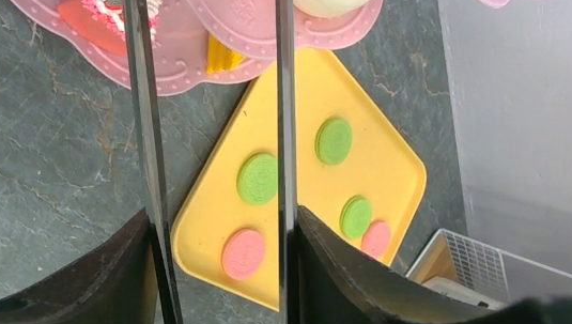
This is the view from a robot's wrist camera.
- camera to the spot at pixel (267,298) distance pls
Measure in centimetres. No need to be exact.
- 43 centimetres.
- Depth of the spot at pixel (519,280) minus depth of the spot at pixel (337,170) (centimetres)? No need to be exact.
- 15 centimetres.
- Work out how far the spot at pixel (372,236) is from the camera's viewpoint. Measure in centimetres. No need to be exact.
- 53 centimetres.
- Work out which of the spot at pixel (317,156) and the spot at pixel (405,266) is closer to the camera.
- The spot at pixel (317,156).
- Estimate the distance between the camera and the spot at pixel (554,89). Measure in centimetres. No need to be exact.
- 53 centimetres.
- Estimate the real-world distance between the spot at pixel (317,156) and the spot at pixel (267,298). Measure in centimetres. No need to be exact.
- 14 centimetres.
